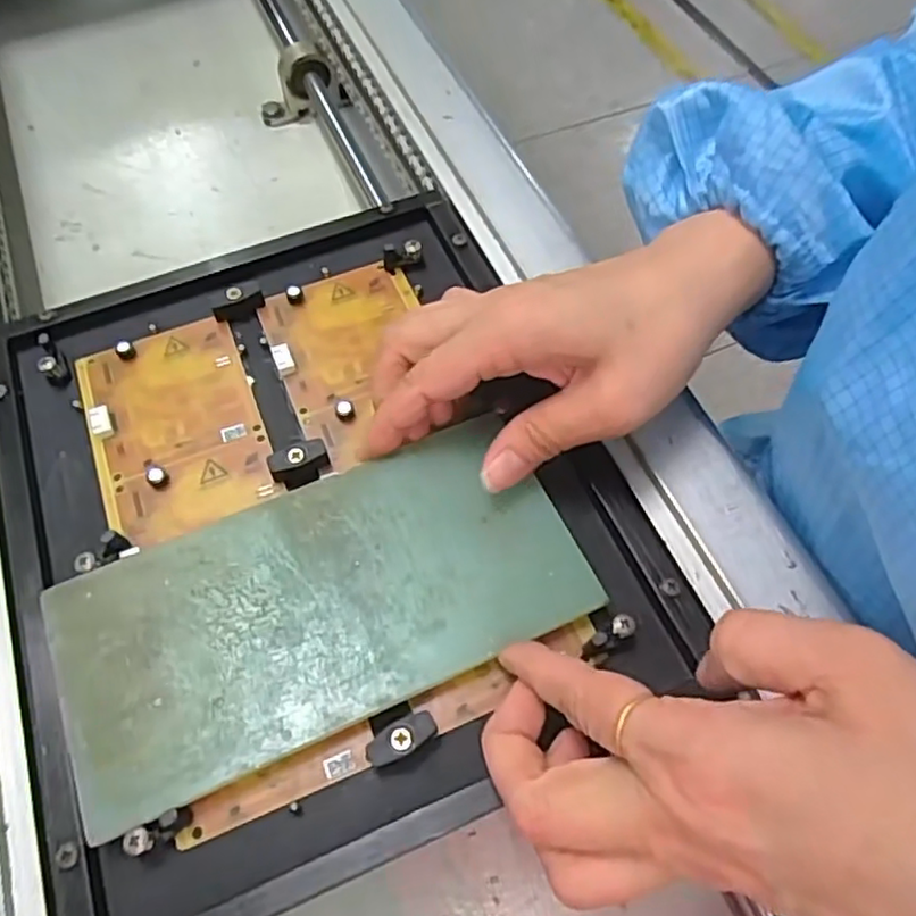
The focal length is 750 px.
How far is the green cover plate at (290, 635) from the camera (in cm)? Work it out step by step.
Opposite edges: (62, 731), (553, 504)
Actual span ≈ 19.9 cm
Span in the image = √((553 − 62)² + (731 − 504)²) = 541 px
Distance from the camera = focal length × actual span / span in the image = 750 × 19.9 / 541 = 27.6 cm
